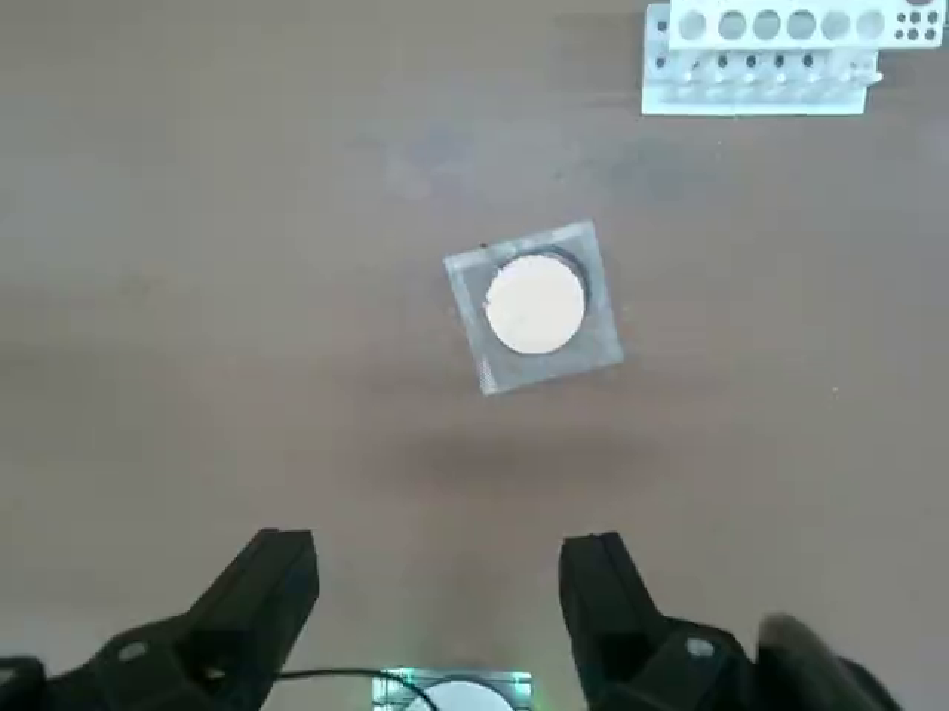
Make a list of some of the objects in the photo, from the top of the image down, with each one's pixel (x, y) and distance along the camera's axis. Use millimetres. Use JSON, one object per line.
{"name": "white perforated rack", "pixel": [702, 57], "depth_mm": 550}
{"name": "white round disc", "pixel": [536, 304], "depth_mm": 491}
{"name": "gray square block", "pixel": [598, 345], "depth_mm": 502}

